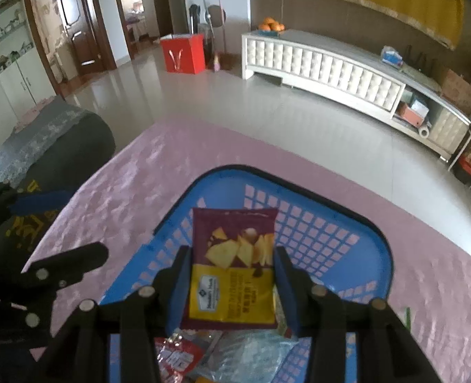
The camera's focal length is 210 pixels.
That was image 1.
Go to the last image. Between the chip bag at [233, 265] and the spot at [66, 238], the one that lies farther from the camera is the spot at [66, 238].
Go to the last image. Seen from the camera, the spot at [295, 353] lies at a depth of 0.165m.
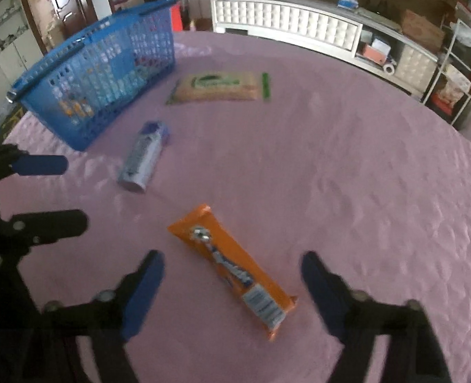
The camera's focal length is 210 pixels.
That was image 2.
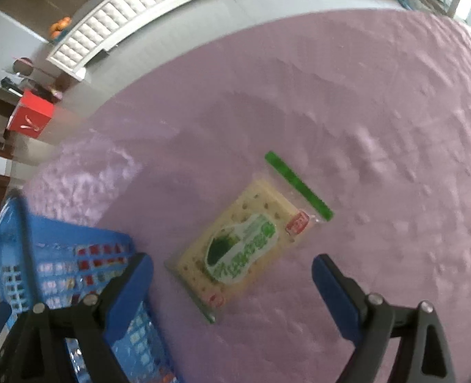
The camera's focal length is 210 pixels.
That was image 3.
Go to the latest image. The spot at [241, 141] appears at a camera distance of 0.173m.
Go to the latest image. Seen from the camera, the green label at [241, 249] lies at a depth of 0.147m.
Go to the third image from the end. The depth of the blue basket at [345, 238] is 0.161m.
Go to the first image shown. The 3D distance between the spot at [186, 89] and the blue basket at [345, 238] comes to 1.590m.
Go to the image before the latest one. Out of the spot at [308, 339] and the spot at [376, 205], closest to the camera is the spot at [308, 339].
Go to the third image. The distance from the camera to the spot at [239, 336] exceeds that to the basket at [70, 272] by 0.043m.
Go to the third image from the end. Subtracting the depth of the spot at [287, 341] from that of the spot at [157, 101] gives 1.206m.
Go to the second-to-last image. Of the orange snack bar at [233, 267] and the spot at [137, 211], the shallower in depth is the orange snack bar at [233, 267].
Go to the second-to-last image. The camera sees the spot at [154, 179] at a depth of 0.188m.
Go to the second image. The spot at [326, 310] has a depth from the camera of 0.072m.
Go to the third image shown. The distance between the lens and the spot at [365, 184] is 0.140m.
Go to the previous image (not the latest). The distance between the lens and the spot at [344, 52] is 1.064m.
